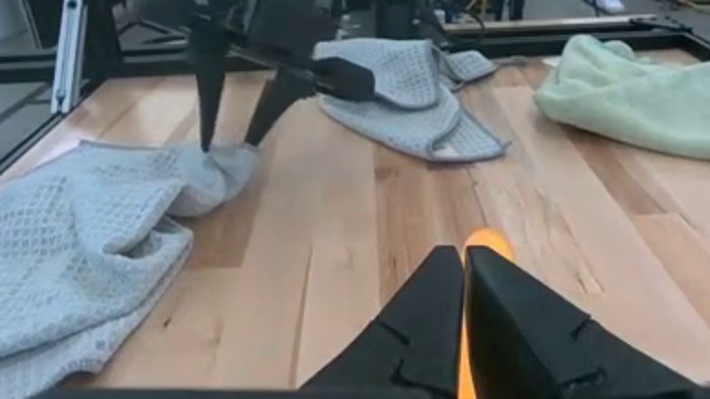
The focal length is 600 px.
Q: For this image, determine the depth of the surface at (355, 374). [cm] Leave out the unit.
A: 6.3
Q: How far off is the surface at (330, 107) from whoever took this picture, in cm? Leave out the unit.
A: 59.4
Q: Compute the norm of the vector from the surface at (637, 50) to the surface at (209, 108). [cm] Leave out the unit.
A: 55.4
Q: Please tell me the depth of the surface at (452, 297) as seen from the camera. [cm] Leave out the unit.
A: 8.1
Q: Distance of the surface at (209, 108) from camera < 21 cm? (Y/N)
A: N
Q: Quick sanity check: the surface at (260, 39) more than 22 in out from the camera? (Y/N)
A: N
